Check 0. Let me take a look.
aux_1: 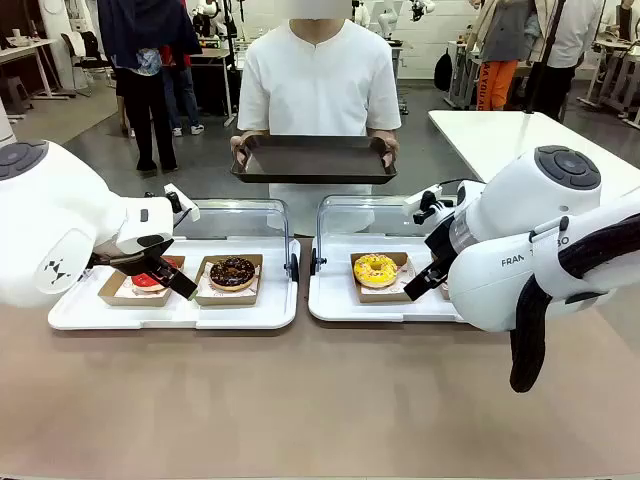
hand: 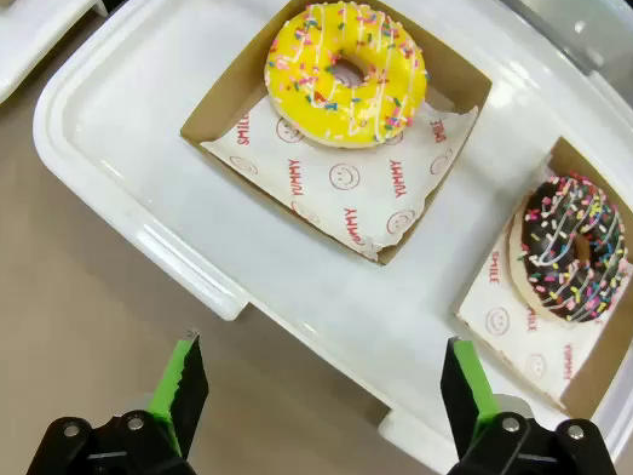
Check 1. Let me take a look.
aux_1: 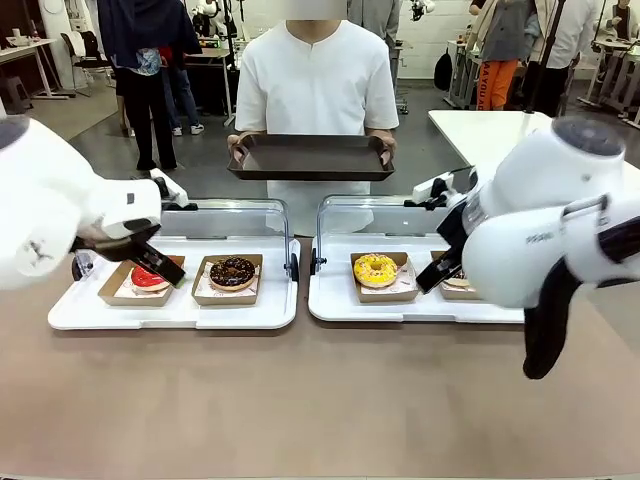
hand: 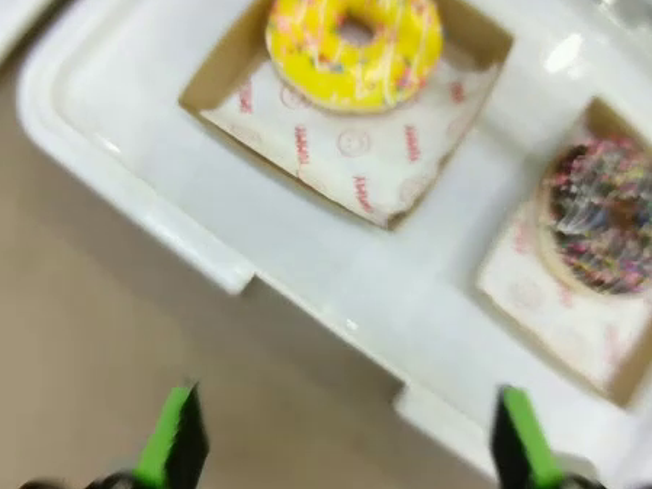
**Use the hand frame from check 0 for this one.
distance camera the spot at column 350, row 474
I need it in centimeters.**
23.9 cm

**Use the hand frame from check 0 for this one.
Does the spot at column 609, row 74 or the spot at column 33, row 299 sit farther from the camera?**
the spot at column 609, row 74

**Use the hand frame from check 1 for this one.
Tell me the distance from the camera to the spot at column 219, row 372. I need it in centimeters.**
27.4 cm

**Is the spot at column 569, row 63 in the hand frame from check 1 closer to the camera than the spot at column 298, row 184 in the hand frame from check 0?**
no

